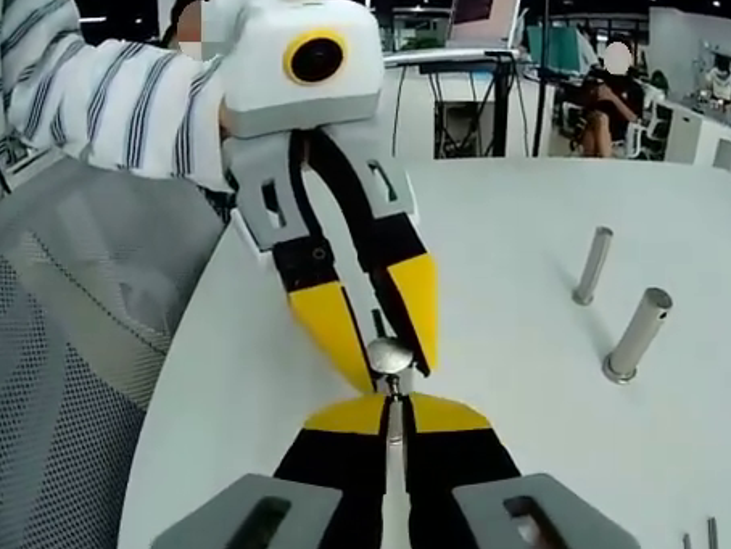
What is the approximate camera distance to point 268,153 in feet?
0.488

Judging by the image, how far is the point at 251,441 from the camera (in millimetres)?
166

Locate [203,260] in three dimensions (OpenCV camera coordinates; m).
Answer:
(-0.170, -0.012, 0.331)

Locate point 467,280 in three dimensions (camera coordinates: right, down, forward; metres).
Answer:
(0.082, 0.006, 0.267)

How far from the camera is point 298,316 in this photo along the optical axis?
0.129 metres

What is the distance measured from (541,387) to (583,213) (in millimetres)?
266

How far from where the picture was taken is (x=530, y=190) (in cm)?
40.1

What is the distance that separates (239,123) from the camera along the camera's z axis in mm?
136

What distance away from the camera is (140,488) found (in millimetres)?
133

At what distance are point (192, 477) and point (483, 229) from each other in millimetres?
323

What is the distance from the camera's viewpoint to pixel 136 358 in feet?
0.721

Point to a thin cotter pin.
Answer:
(393, 425)

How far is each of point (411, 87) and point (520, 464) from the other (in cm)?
191.2

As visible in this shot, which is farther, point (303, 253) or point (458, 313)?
point (458, 313)

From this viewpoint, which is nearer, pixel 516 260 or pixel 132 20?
pixel 516 260

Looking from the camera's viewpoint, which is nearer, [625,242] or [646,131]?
[625,242]

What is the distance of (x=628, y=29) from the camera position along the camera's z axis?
9.266 feet

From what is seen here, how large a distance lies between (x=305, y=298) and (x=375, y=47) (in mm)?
110
